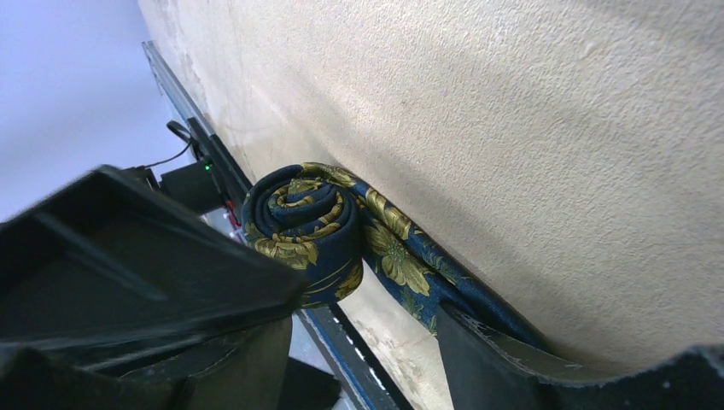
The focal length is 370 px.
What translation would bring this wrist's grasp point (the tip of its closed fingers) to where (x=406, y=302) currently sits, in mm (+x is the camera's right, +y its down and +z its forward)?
(19, 4, 15)

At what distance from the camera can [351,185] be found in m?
0.171

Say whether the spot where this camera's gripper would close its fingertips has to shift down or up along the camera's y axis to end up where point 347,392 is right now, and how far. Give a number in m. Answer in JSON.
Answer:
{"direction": "down", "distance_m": 0.145}

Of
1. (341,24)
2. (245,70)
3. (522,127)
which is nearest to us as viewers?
(522,127)

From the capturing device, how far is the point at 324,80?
0.163m

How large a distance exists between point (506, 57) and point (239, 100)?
0.248 meters

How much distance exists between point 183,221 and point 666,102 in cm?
12.4

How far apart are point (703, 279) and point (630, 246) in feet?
0.043

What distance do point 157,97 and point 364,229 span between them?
2.076ft

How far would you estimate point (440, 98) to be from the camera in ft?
0.357

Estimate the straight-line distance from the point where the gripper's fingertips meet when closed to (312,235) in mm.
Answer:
34

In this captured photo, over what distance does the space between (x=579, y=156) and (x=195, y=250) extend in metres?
0.109

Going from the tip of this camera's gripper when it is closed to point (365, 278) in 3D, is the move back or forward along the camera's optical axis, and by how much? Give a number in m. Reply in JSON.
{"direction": "forward", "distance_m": 0.075}

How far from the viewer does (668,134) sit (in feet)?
0.216

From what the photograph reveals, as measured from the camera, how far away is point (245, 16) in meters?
0.207

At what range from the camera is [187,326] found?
0.313ft

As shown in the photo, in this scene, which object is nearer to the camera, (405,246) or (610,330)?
(610,330)

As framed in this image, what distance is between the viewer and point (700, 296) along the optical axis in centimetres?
7.2

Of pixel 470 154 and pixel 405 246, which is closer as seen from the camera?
pixel 470 154

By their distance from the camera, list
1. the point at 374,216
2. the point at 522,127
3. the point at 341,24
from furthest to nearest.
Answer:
the point at 374,216, the point at 341,24, the point at 522,127

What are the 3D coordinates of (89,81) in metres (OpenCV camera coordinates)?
(-0.432, -0.199, 0.566)

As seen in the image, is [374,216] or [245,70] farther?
[245,70]

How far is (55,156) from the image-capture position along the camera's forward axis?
23.97 inches

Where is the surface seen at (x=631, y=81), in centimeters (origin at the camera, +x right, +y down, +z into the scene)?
(4.8, -2.4, 6.7)

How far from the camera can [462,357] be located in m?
0.102

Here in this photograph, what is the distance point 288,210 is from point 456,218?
0.073 meters

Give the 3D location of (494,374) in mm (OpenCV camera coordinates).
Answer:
(26, 34, 77)
